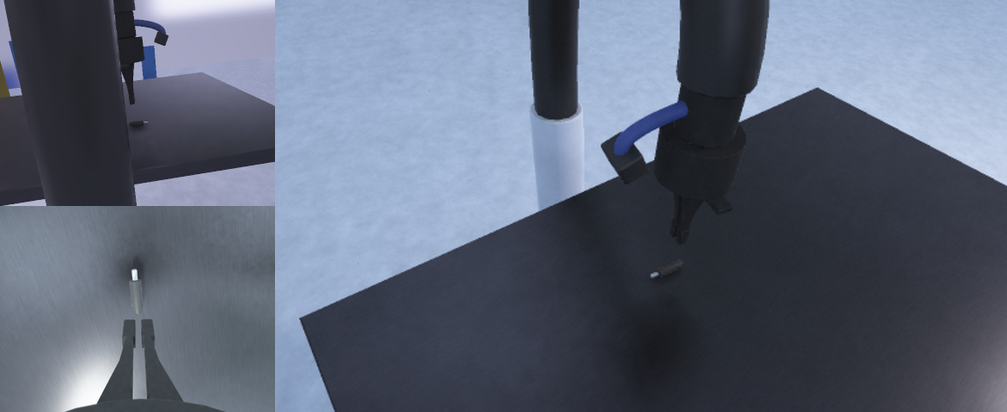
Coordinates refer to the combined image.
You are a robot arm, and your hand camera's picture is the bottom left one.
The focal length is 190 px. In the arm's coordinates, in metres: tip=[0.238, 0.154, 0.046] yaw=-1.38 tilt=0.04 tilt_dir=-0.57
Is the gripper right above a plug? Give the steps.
Plug: at (136, 292)
Spot straight below the gripper: (136, 302)
Offset right in the image ≈ 0.000 m
Offset up in the image ≈ 0.010 m
Image right, in the arm's axes = (cos(yaw), sin(yaw)) = (cos(-1.38), sin(-1.38)) = (0.190, -0.982)
Image up, in the arm's axes = (-sin(yaw), cos(yaw)) = (0.982, 0.190)
Move = offset right · image right + offset up · image up = 0.000 · (0.190, -0.982) + 0.010 · (0.982, 0.190) = (0.010, 0.002) m
Goal = tip + move = (0.238, 0.154) + (0.010, 0.002) = (0.248, 0.156) m
Distance to move = √(0.010² + 0.002²) = 0.010 m
Lined up (within 0.02 m)? 0.010 < 0.02, so yes
